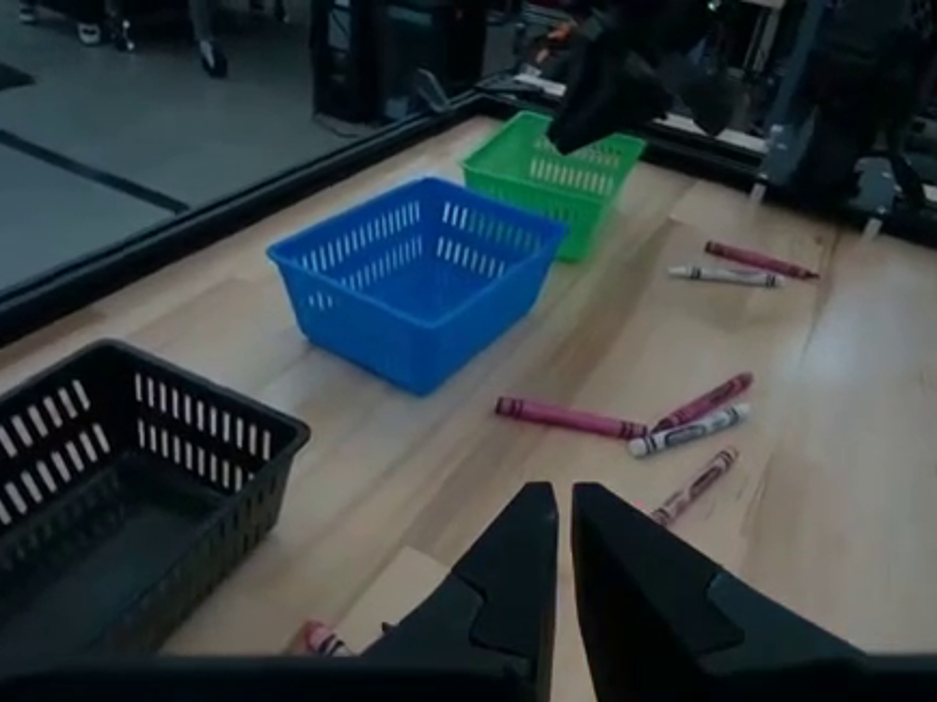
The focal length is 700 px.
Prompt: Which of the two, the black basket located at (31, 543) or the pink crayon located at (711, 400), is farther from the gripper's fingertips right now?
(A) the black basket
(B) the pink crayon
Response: B

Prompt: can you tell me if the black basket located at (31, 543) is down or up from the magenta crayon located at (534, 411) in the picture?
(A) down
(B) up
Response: A

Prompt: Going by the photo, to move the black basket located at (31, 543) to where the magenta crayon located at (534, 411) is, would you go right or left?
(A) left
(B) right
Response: B

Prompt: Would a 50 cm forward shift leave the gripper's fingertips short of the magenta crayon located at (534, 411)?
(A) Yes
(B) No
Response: B

